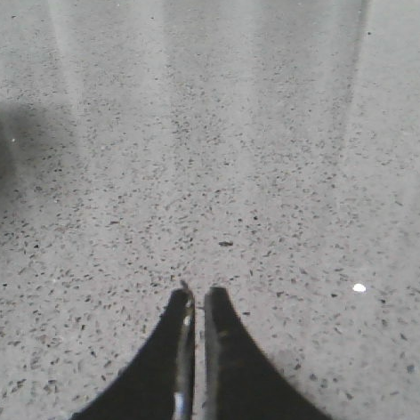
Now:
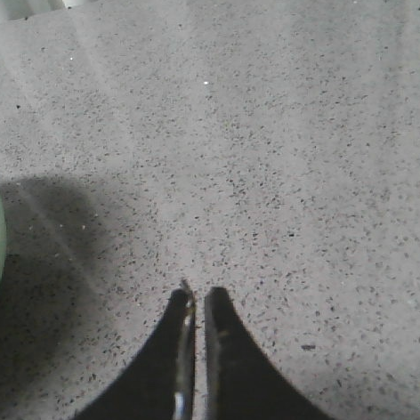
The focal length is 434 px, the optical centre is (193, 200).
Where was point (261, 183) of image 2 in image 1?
[205, 126]
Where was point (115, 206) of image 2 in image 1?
[52, 129]
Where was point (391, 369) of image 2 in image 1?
[304, 265]
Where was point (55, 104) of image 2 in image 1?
[12, 53]
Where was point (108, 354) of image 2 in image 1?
[10, 236]
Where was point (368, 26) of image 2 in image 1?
[323, 38]
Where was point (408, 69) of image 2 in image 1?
[354, 68]
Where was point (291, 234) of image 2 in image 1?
[226, 163]
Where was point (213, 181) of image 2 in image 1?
[158, 120]
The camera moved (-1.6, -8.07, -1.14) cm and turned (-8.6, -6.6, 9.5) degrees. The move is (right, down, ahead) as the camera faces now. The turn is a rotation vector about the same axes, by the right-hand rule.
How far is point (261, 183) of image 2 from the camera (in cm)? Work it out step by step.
Same point in image 1: (205, 126)
Lens distortion: small
Corrected for the turn = (205, 126) rotated by (8.6, 6.6, -9.5) degrees = (238, 51)
Disparity in y = 51 - 183 = -132 px
Pixels from centre = 51 - 200 = -149 px
Depth = (focal length × move down - pixels from centre × move ahead) / disparity = (434 × (-8.07) - (-149) × (-1.14)) / (-132) = (-3502.38 - 169.86) / (-132) = -3672.24 / (-132) = 27.8 cm
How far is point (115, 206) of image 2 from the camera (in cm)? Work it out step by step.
Same point in image 1: (52, 129)
Lens distortion: small
Corrected for the turn = (52, 129) rotated by (8.6, 6.6, -9.5) degrees = (87, 84)
Disparity in y = 84 - 206 = -122 px
Pixels from centre = 84 - 200 = -116 px
Depth = (focal length × move down - pixels from centre × move ahead) / disparity = (434 × (-8.07) - (-116) × (-1.14)) / (-122) = (-3502.38 - 132.24) / (-122) = -3634.62 / (-122) = 29.8 cm
